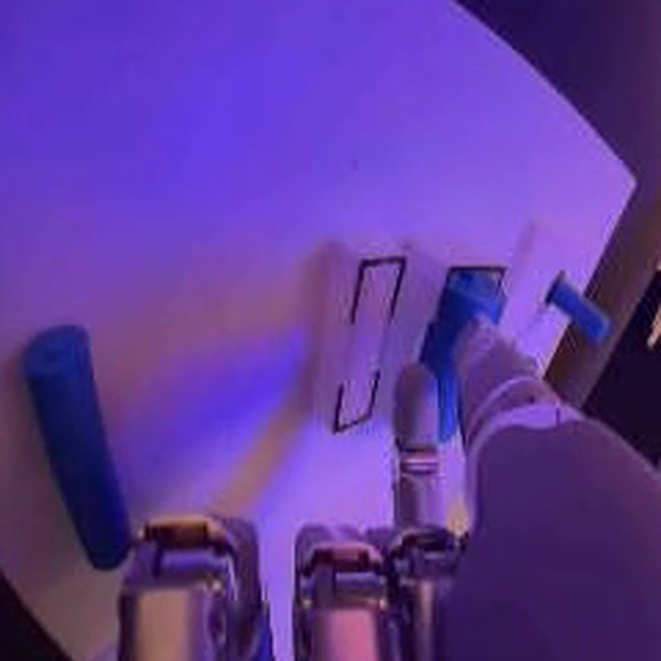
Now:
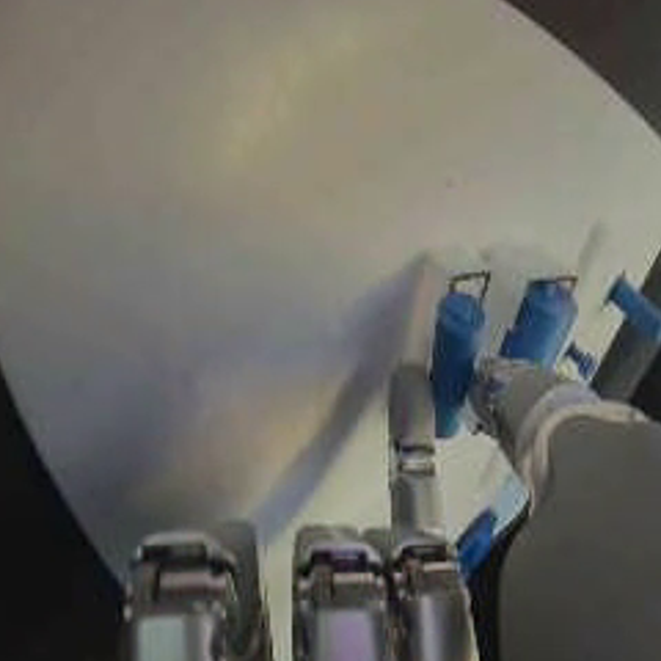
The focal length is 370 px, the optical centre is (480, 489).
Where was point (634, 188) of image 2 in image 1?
[571, 186]
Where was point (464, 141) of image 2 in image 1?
[379, 125]
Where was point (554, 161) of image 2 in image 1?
[482, 150]
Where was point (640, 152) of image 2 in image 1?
[576, 148]
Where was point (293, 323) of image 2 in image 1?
[198, 316]
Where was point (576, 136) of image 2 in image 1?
[505, 126]
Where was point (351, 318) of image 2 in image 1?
[262, 311]
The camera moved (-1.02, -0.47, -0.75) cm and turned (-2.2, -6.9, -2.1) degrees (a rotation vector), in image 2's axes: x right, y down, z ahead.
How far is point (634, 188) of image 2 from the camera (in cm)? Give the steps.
Same point in image 1: (571, 186)
Lens distortion: too large to triangulate
Depth by eye: about 17.3 cm
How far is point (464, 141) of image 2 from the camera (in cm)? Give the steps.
Same point in image 1: (379, 125)
Lens distortion: too large to triangulate
Depth by eye: about 8.8 cm
